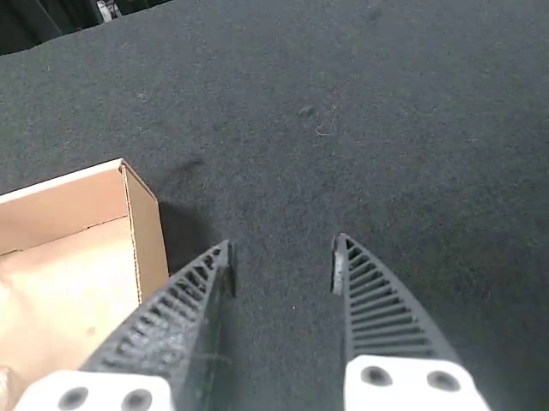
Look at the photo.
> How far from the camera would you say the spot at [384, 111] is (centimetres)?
Roughly 26.5 cm.
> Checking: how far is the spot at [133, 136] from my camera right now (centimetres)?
Roughly 29.2 cm.
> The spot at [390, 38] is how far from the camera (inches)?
Roughly 11.6 in.
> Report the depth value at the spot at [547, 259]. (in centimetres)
Roughly 20.5 cm.
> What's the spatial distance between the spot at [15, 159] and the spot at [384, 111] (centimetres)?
Roughly 27.9 cm.
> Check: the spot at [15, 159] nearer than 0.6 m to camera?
Yes.
